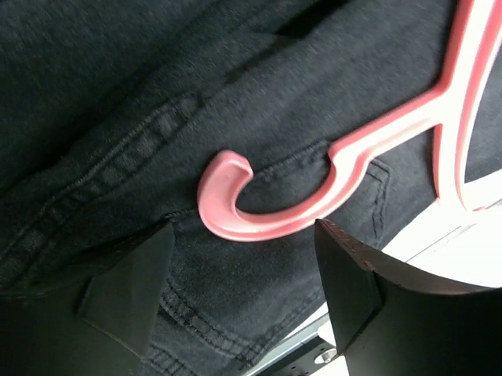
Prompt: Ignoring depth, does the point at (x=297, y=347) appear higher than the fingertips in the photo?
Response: No.

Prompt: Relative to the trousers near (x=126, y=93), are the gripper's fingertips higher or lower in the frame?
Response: In the frame, the gripper's fingertips appear lower than the trousers near (x=126, y=93).

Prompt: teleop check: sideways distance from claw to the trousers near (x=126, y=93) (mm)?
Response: The TCP must translate sideways to align with the trousers near (x=126, y=93), by 31 millimetres left.

